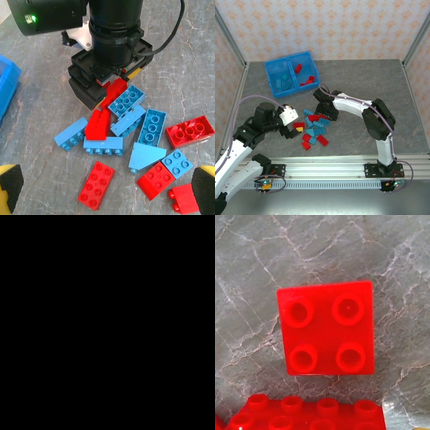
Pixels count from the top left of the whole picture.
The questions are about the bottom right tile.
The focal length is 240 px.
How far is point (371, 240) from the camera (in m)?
0.09
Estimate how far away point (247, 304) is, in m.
0.10
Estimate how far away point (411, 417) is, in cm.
10.6
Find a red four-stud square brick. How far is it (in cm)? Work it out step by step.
Location: (328, 329)
Edge pixels: (281, 330), (373, 327)
Apparent size = √((373 − 281)² + (330 − 327)²) = 92 px
Real size ≈ 3.1 cm
Distance = focal length × real size ÷ apparent size = 240 × 3.1 ÷ 92 = 8.1 cm
